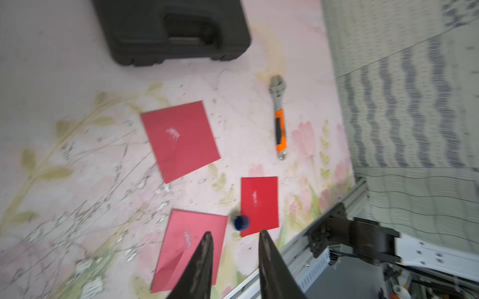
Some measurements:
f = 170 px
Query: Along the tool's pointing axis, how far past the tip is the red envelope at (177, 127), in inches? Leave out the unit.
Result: 8.2
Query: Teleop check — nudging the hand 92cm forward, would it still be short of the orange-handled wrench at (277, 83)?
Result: No.
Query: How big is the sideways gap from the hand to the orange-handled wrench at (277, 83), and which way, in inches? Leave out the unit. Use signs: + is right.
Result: 4.1
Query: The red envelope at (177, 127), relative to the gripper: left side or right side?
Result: left
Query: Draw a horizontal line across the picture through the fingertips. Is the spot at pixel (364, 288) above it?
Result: No.
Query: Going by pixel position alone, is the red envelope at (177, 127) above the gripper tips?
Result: Yes.
